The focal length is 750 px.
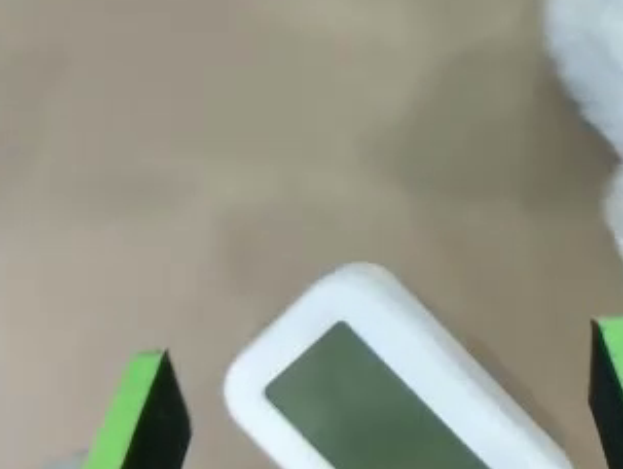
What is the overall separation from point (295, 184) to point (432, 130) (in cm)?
5.8

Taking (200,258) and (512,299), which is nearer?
(512,299)

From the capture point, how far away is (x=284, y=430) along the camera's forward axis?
25.9cm

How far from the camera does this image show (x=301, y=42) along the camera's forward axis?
0.29 metres

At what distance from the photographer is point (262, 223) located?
29.9 centimetres

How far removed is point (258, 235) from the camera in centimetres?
30.0

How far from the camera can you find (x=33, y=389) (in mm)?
332

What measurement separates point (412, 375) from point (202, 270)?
0.338 ft

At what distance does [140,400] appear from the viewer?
130 mm

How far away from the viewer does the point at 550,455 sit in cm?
25.3

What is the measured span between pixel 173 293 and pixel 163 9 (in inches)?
4.64

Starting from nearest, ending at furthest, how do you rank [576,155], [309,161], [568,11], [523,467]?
[568,11] → [523,467] → [576,155] → [309,161]

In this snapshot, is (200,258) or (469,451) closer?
(469,451)

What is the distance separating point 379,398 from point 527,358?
7.0cm

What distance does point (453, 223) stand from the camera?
284 mm

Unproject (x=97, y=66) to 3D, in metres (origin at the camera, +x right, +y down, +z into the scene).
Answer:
(-0.092, -0.070, 0.306)

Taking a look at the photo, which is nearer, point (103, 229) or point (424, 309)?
point (424, 309)

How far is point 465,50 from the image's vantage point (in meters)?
0.28

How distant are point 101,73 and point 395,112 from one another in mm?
126

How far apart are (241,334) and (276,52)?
0.377ft

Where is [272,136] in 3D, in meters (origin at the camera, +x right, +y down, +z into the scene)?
(-0.016, -0.038, 0.294)

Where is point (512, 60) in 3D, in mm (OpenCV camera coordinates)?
(77, -65, 272)

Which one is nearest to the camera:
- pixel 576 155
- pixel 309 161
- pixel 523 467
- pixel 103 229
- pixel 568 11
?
pixel 568 11
